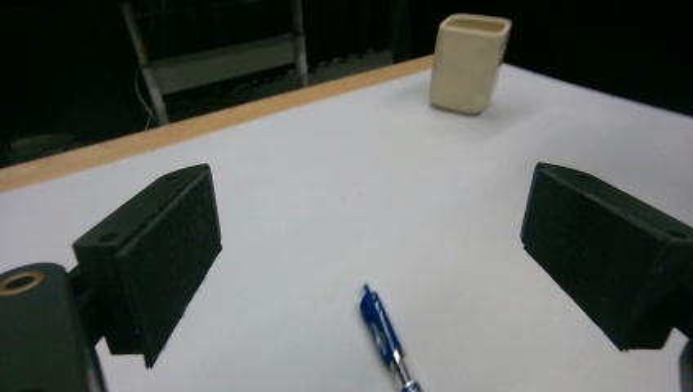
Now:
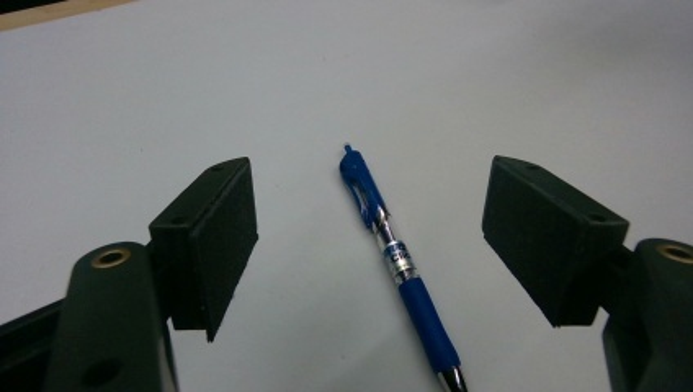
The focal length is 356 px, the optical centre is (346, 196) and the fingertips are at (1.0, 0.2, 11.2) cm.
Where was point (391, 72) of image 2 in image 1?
[400, 206]
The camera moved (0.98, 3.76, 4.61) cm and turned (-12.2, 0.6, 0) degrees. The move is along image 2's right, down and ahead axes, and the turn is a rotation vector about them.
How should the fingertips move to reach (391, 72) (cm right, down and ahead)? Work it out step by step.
In image 1: (400, 206)
Lens distortion: small
Corrected for the turn = (400, 206) rotated by (12.2, -0.6, 0) degrees = (397, 129)
Shift in y = 129 - 72 = 57 px
Pixels from centre = 129 - 196 = -67 px
Depth = (focal length * move down - pixels from centre * move ahead) / shift = (356 * 3.76 - (-67) * 4.61) / 57 = (1338.56 - (-308.87)) / 57 = 1647.43 / 57 = 28.9 cm
Right of the camera = (x - centre x) * depth / focal length = (391 - 346) * 28.9 / 356 = 3.7 cm
Down from the camera = (y - centre y) * depth / focal length = (72 - 196) * 28.9 / 356 = -10.1 cm
Offset = (right, down, depth) - fingertips = (3.7, -10.1, 28.9) - (1.0, 0.2, 11.2) = (2.7, -10.3, 17.7) cm
Between the fingers? no
